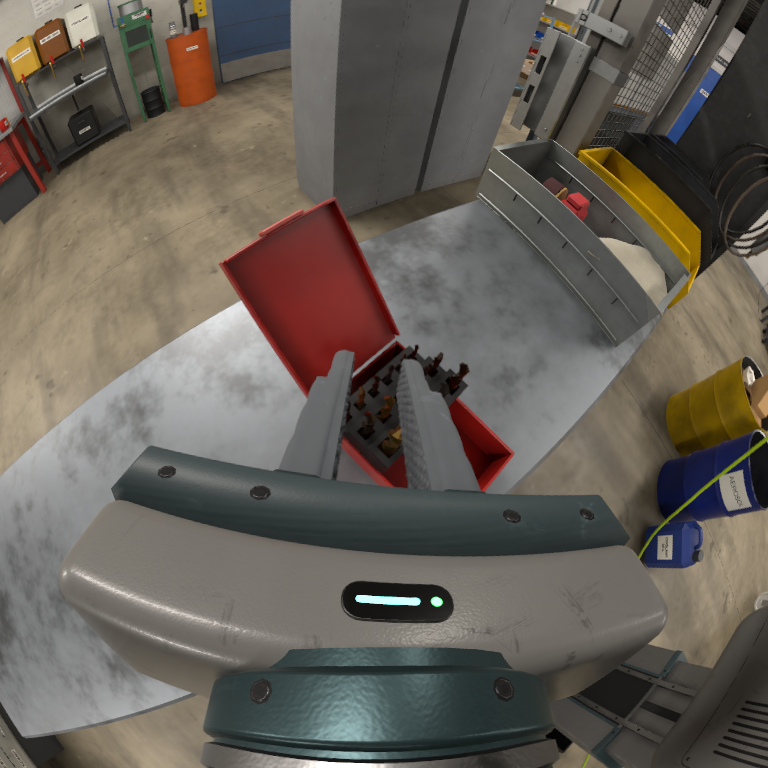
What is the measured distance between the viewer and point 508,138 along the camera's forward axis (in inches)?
99.25

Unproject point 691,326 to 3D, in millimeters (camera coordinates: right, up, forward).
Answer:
(2474, 463, 1921)

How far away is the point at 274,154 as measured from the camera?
2005 millimetres

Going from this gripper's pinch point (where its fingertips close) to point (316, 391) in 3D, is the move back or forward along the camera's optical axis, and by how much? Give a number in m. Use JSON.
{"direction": "back", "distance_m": 0.065}

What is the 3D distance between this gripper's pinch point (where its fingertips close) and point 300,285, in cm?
13.0

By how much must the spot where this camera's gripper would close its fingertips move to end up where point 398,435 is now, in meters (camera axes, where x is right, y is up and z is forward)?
(0.015, -0.041, 0.018)

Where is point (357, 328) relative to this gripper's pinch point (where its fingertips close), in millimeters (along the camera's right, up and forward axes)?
(-21, 48, 125)

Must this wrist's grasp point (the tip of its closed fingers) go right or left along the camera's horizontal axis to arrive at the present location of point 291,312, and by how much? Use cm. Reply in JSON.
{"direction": "left", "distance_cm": 7.6}

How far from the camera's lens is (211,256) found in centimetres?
159.4

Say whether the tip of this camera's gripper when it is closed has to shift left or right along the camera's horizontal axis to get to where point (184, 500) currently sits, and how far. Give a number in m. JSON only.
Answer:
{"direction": "left", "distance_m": 0.037}

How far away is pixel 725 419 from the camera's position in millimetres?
1120

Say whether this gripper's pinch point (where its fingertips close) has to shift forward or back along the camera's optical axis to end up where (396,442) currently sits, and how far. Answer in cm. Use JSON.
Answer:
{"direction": "forward", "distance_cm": 3.9}

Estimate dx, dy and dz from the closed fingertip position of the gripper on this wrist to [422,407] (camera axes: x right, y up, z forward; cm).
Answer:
(2.1, -1.7, -6.3)

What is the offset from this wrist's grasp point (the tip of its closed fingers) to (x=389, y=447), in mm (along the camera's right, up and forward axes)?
(9, -56, 52)

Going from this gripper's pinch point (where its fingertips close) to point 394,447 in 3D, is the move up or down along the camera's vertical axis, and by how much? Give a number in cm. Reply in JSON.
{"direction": "down", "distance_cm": 5.5}

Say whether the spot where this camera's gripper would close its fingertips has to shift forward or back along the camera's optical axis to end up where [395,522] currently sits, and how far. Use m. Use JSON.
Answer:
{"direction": "back", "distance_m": 0.140}

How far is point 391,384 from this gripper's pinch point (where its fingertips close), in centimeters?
12.0

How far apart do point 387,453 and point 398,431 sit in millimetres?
68
